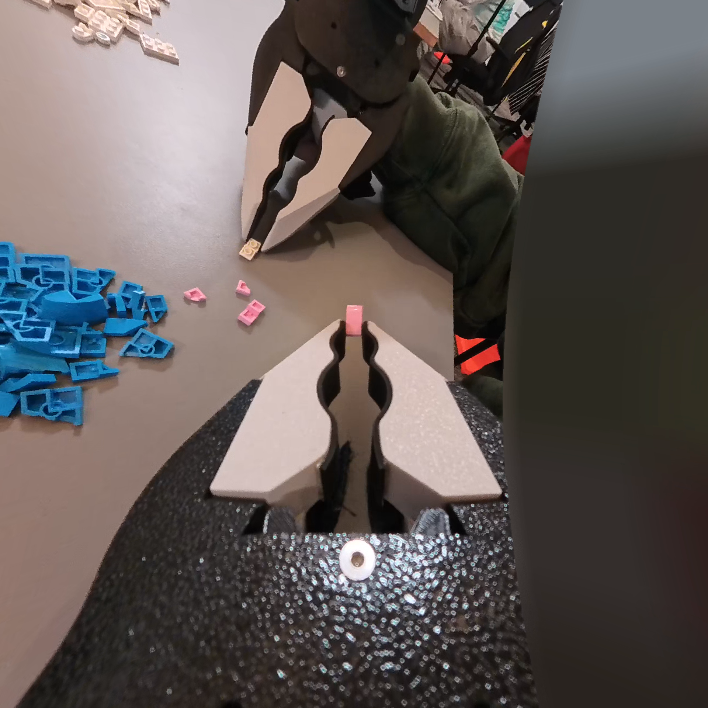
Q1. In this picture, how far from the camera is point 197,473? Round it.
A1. Estimated at 7 centimeters.

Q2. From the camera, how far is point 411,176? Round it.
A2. 27 centimeters from the camera.

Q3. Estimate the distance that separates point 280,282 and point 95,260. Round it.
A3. Close to 9 centimeters.

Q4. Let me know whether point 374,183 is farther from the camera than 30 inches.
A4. No

